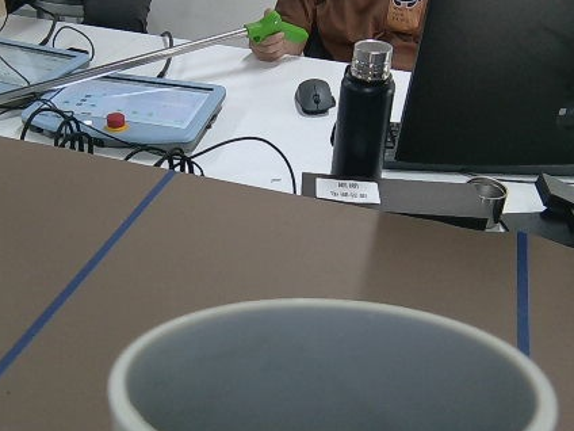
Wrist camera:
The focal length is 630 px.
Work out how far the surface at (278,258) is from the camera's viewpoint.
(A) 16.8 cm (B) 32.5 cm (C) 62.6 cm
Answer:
(C)
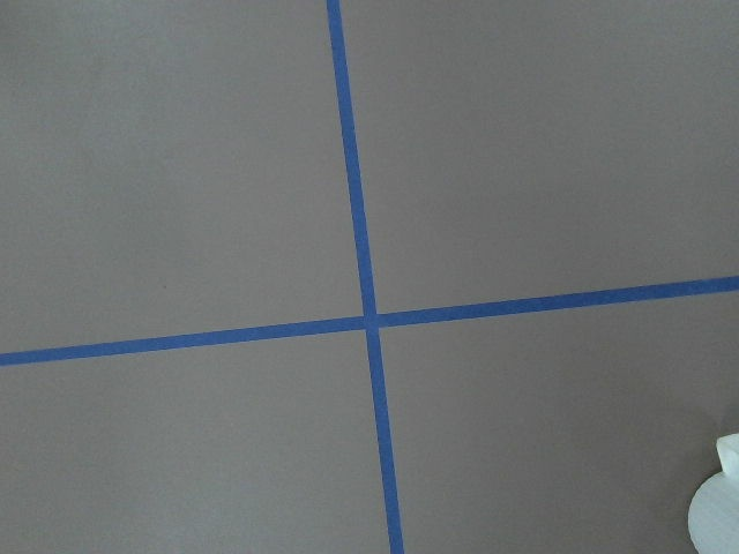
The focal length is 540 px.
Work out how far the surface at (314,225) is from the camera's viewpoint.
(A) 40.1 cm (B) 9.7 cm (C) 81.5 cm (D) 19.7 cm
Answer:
(A)
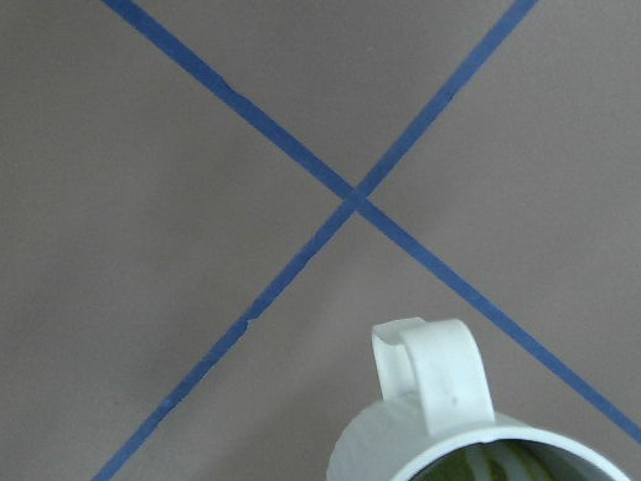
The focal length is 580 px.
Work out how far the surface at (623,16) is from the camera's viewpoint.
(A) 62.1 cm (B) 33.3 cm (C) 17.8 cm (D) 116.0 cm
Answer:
(B)
